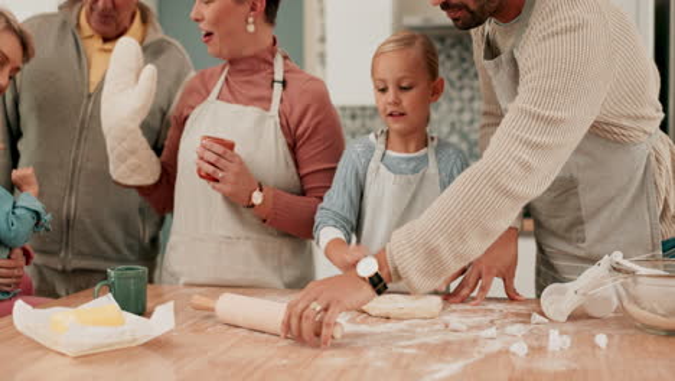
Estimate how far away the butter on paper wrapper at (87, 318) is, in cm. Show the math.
Edges: (50, 321), (123, 314)
Actual size ≈ 12.0 cm
Apparent size = sqrt((123 - 50)^2 + (321 - 314)^2) = 73 px
Focal length ≈ 720 px
Depth = focal length * actual size / apparent size = 720 * 12.0 / 73 = 118.4 cm
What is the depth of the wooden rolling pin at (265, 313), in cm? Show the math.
Edges: (190, 300), (342, 331)
Actual size ≈ 27.7 cm
Apparent size = sqrt((342 - 190)^2 + (331 - 300)^2) = 155 px
Depth = focal length * actual size / apparent size = 720 * 27.7 / 155 = 128.7 cm
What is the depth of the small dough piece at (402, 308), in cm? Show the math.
Edges: (361, 307), (442, 309)
Actual size ≈ 15.6 cm
Apparent size = sqrt((442 - 361)^2 + (309 - 307)^2) = 81 px
Depth = focal length * actual size / apparent size = 720 * 15.6 / 81 = 138.7 cm
